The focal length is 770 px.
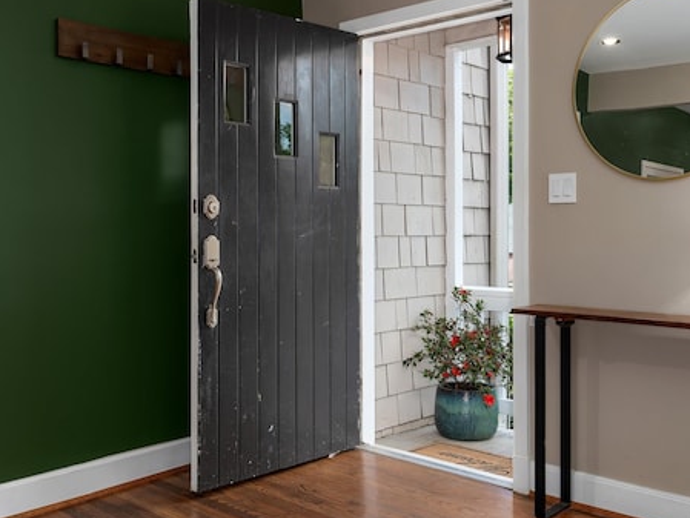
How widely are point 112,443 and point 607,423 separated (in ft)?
6.85

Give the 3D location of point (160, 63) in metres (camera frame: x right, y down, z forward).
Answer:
(-0.83, -0.88, 3.46)

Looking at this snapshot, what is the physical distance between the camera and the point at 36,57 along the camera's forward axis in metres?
3.12

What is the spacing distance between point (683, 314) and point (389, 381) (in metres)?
1.97

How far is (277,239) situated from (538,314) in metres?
1.24

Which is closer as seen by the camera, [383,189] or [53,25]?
[53,25]

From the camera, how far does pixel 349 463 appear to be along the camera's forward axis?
369 cm

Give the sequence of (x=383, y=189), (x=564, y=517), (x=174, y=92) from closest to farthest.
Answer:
1. (x=564, y=517)
2. (x=174, y=92)
3. (x=383, y=189)

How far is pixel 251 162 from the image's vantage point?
3362 mm

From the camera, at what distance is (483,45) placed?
462 cm

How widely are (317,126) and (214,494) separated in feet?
5.61

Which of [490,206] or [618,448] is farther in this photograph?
[490,206]

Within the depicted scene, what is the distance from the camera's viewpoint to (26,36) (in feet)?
10.1

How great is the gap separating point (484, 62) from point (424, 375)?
6.71 feet

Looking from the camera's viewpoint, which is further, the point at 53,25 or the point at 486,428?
the point at 486,428

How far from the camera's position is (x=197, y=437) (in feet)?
10.6

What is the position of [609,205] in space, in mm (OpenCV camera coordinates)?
(1035, -210, 2961)

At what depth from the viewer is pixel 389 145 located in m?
4.34

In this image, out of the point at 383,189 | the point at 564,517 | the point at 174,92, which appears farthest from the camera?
the point at 383,189

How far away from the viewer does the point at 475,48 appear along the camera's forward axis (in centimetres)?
472

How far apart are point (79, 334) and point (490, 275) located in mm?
2660

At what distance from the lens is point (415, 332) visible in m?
4.56

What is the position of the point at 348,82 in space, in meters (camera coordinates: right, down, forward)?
(0.02, -0.88, 3.80)
